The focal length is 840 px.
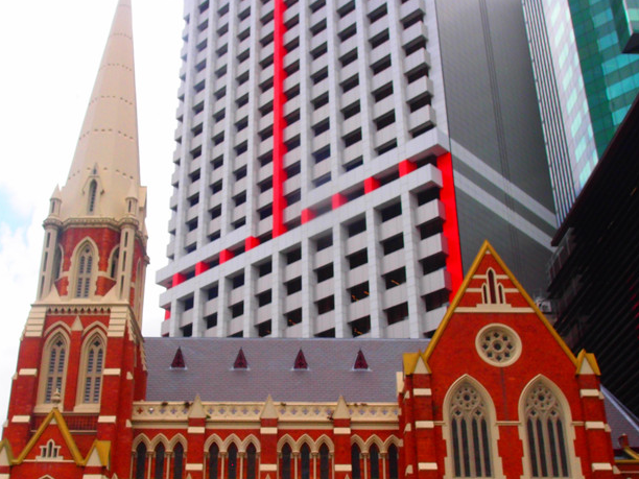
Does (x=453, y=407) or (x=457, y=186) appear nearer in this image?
(x=453, y=407)

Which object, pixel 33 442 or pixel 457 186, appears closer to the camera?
pixel 33 442

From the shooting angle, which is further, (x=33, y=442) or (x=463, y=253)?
(x=463, y=253)

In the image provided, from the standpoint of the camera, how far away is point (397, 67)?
81106 millimetres

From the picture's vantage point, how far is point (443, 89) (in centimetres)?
7819

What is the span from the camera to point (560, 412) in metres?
38.9

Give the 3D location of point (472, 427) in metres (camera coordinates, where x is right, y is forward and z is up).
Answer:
(7.00, 38.38, -8.62)

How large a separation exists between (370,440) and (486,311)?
27.8 feet

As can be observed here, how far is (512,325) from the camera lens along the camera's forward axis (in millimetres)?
40457

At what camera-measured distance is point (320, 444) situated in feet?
134

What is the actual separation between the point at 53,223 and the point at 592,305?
36826 mm

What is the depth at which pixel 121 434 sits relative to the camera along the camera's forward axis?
3871 cm

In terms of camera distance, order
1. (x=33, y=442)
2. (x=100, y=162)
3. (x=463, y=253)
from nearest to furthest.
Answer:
(x=33, y=442) < (x=100, y=162) < (x=463, y=253)

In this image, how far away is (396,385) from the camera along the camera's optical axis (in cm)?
4430

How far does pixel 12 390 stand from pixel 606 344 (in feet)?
123

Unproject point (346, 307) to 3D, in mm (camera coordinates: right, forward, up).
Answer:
(2361, 75090, -6091)

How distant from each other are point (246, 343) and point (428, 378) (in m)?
13.8

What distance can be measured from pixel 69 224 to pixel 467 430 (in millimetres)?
22831

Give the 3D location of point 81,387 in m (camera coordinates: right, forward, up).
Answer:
(-11.48, 39.76, -7.16)

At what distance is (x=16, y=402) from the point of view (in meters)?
38.5

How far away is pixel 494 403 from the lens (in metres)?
38.7

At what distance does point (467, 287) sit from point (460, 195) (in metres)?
33.0

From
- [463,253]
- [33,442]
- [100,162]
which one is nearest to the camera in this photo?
[33,442]
